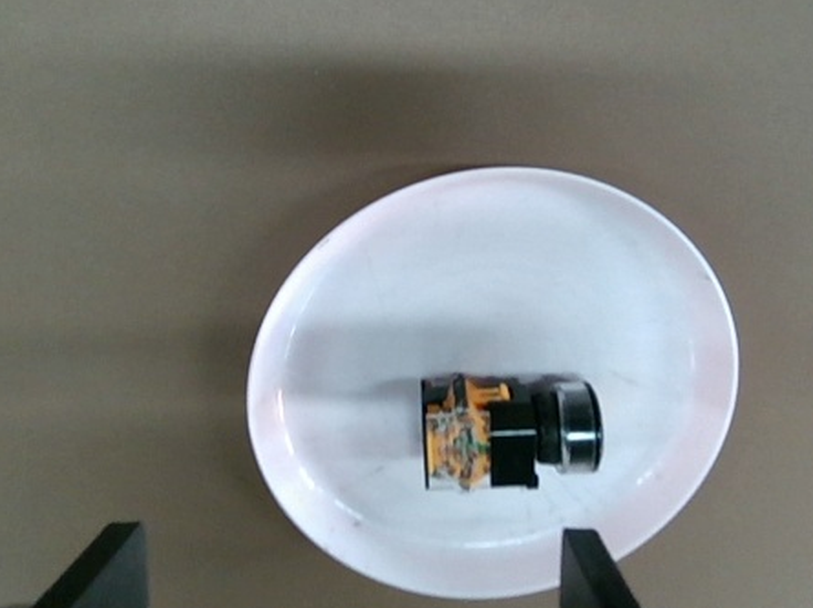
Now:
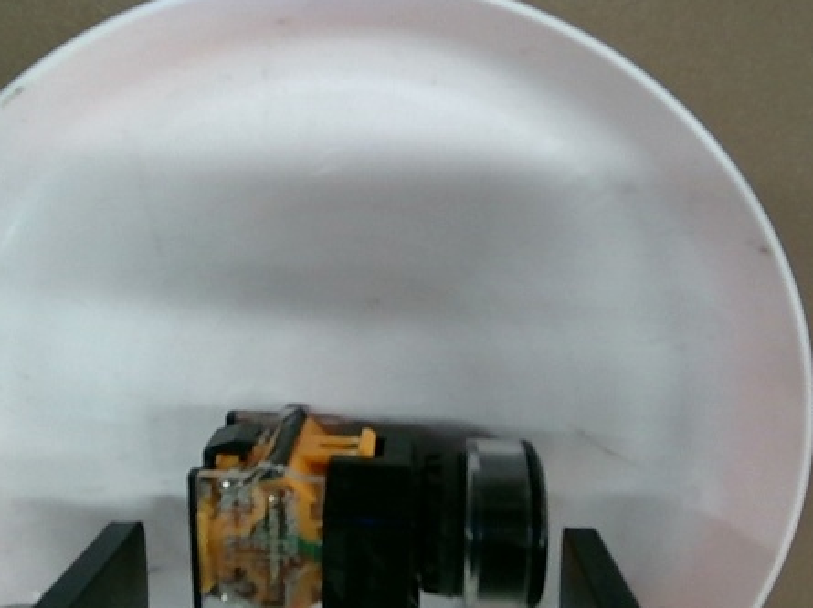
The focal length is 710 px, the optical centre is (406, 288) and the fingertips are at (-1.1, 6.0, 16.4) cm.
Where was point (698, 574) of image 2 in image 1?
[682, 440]
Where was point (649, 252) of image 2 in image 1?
[647, 275]
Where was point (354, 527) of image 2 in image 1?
[505, 436]
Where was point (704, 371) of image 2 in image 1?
[679, 335]
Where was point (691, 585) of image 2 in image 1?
[678, 447]
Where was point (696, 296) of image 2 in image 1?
[674, 297]
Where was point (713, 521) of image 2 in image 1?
[688, 413]
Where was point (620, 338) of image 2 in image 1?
[633, 320]
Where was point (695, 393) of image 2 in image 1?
[675, 346]
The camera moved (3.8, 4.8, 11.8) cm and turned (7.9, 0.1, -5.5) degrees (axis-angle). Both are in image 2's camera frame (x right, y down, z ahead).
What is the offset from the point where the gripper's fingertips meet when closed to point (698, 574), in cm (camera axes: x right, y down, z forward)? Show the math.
Same point in image 1: (682, 440)
Lens distortion: small
Corrected for the turn = (682, 440) rotated by (-7.9, -0.1, 5.5) degrees = (671, 573)
Shift in x = 671 − 698 = -27 px
Pixels from centre = 671 − 406 = 265 px
Depth = (focal length × move right − pixels from centre × move ahead) / shift = (710 × 3.8 − 265 × 11.8) / (-27) = (2698 − 3127) / (-27) = -429 / (-27) = 15.9 cm
Right of the camera = (x − centre x) × depth / focal length = (698 − 406) × 15.9 / 710 = 6.5 cm
Down from the camera = (y − centre y) × depth / focal length = (574 − 288) × 15.9 / 710 = 6.4 cm
Offset = (right, down, depth) − fingertips = (6.5, 6.4, 15.9) − (-1.1, 6.0, 16.4) = (7.6, 0.4, -0.5) cm
Would closing now pinch that exact spot? no
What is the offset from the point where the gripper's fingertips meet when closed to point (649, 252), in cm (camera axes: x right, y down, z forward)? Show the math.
Same point in image 1: (647, 275)
Lens distortion: small
Corrected for the turn = (647, 275) rotated by (-7.9, -0.1, 5.5) degrees = (643, 397)
Shift in y = 397 − 252 = 145 px
Pixels from centre = 397 − 288 = 109 px
Depth = (focal length × move down − pixels from centre × move ahead) / shift = (710 × 4.8 − 109 × 11.8) / 145 = (3408 − 1286.2) / 145 = 2121.8 / 145 = 14.6 cm
Right of the camera = (x − centre x) × depth / focal length = (649 − 406) × 14.6 / 710 = 5.0 cm
Down from the camera = (y − centre y) × depth / focal length = (252 − 288) × 14.6 / 710 = -0.7 cm
Offset = (right, down, depth) − fingertips = (5.0, -0.7, 14.6) − (-1.1, 6.0, 16.4) = (6.1, -6.7, -1.8) cm
Would closing now pinch that exact spot? no
